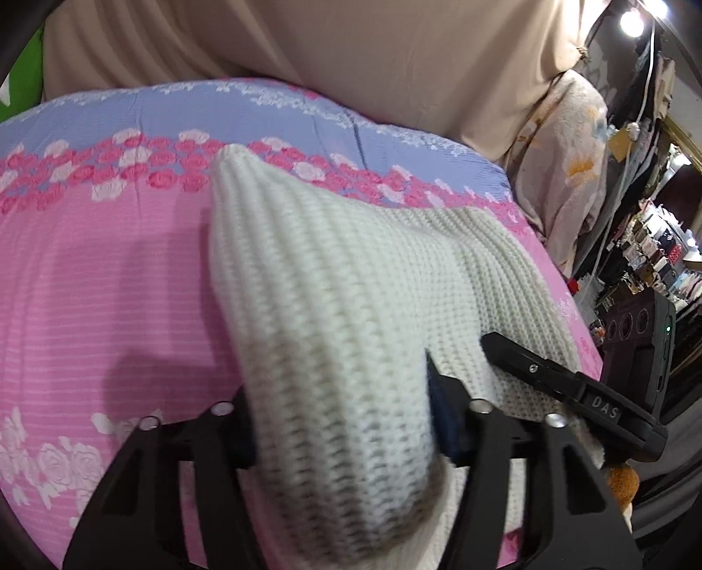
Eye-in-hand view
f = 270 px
Query: Check if the point at (x=562, y=375) is closer to camera than the point at (x=254, y=69). Answer in JSON.
Result: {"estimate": true}
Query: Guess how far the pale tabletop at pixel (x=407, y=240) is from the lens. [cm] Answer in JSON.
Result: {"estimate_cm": null}
Query: Do you see a white knit sweater anywhere? Answer in JSON.
Result: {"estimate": true}
